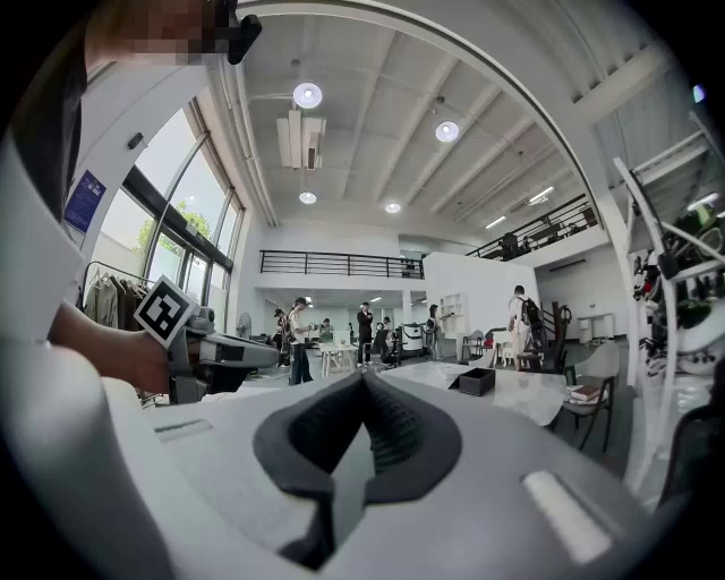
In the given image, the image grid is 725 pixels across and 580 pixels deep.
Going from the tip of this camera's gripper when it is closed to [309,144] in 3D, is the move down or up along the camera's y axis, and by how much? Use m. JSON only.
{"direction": "up", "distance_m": 3.127}

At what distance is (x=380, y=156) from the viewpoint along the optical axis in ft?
15.722

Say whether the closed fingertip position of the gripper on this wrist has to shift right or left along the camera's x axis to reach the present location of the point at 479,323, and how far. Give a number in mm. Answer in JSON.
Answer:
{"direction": "right", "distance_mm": 3160}

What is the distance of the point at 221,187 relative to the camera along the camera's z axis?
3077mm

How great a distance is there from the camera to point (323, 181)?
551.4cm

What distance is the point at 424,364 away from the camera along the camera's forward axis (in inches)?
58.62

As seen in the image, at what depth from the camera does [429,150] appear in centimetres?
452.2

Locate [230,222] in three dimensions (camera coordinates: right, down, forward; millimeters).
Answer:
(-3753, -1833, 3892)

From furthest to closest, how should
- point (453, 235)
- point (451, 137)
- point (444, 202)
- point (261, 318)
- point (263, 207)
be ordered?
point (453, 235)
point (444, 202)
point (261, 318)
point (263, 207)
point (451, 137)

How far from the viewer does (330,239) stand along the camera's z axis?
20.092 ft

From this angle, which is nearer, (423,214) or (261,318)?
(261,318)

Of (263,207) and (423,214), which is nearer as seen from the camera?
(263,207)

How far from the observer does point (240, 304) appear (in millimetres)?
3990

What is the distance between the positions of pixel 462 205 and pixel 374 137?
5051 mm

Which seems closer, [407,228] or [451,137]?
[451,137]

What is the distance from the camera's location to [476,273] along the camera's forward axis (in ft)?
14.217

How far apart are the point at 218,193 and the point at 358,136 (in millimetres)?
3967

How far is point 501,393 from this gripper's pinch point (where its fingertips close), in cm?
101.9

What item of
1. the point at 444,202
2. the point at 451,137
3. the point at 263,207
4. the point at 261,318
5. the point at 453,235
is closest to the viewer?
the point at 451,137

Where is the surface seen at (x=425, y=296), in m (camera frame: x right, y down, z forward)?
(2.586, 0.355, 7.008)

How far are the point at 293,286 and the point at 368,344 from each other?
3126 mm

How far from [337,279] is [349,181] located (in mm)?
3703

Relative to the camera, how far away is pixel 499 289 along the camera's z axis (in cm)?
366.6

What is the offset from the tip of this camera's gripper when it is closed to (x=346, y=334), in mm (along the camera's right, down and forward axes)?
(-311, 759, 2777)

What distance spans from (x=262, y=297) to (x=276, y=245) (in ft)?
6.422

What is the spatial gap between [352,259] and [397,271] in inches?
69.65

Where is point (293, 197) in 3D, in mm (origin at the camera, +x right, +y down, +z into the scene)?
(-2719, -3485, 5868)
